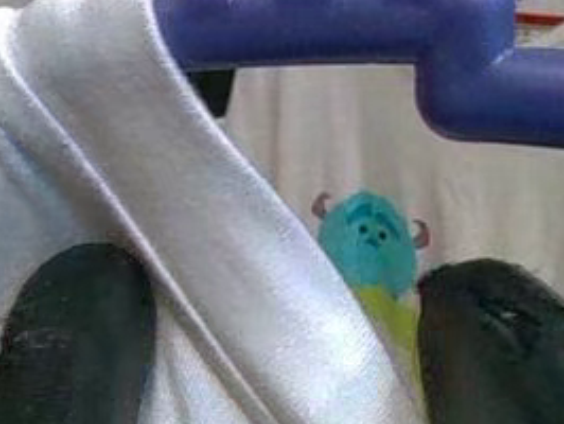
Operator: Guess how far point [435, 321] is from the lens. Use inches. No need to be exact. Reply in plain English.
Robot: From the lens, point [435, 321] is about 3 inches away.
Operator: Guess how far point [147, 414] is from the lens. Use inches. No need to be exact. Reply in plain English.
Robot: From the lens, point [147, 414] is about 4 inches away.
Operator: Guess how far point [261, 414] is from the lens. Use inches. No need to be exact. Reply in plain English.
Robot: From the lens, point [261, 414] is about 4 inches away.
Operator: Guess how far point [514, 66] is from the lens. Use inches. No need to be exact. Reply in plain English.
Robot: From the lens, point [514, 66] is about 3 inches away.
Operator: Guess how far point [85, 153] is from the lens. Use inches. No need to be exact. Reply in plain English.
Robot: From the lens, point [85, 153] is about 4 inches away.
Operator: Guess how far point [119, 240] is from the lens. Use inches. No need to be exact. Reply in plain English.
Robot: From the lens, point [119, 240] is about 4 inches away.
